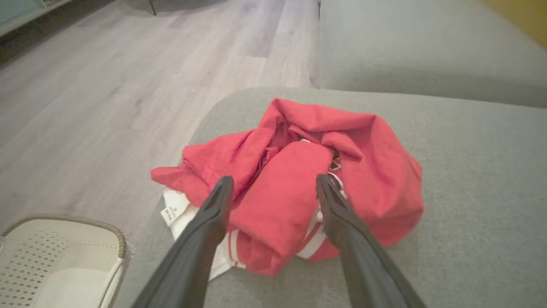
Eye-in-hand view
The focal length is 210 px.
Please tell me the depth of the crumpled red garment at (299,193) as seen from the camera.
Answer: 13.6 centimeters or so.
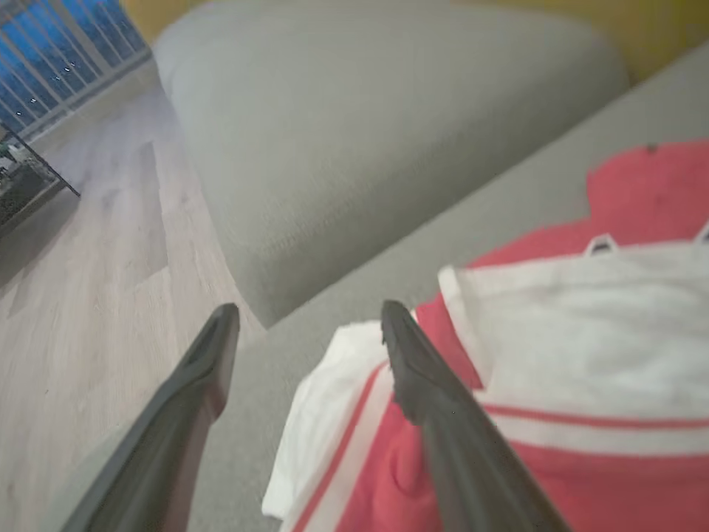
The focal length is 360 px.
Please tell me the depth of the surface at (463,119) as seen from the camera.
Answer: 44.2 centimeters or so.
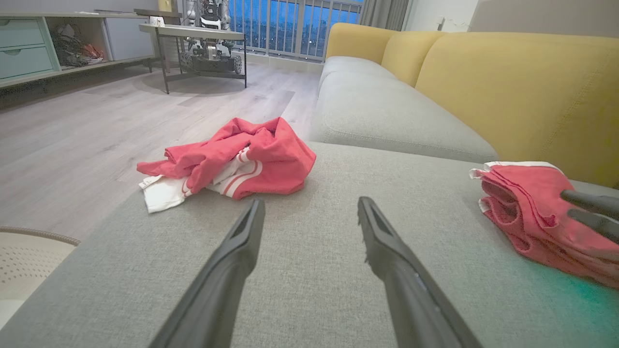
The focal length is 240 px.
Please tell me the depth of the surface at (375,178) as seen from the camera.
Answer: 37.0 centimeters or so.
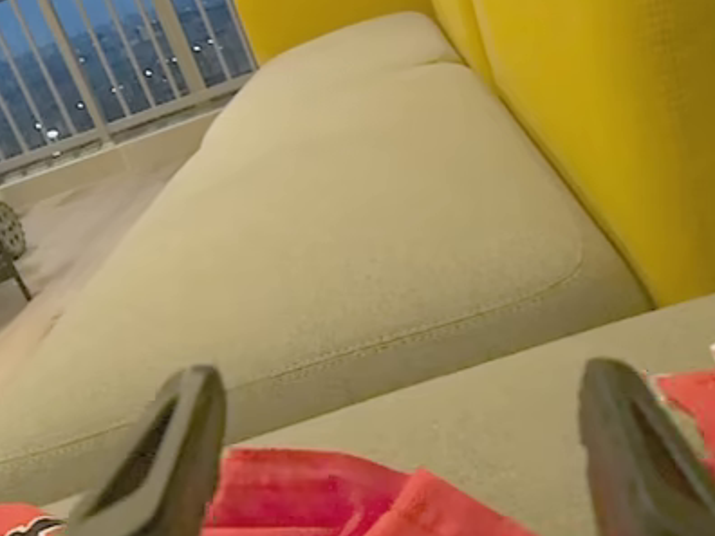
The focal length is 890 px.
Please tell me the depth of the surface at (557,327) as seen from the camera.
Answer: 61.6 centimeters or so.
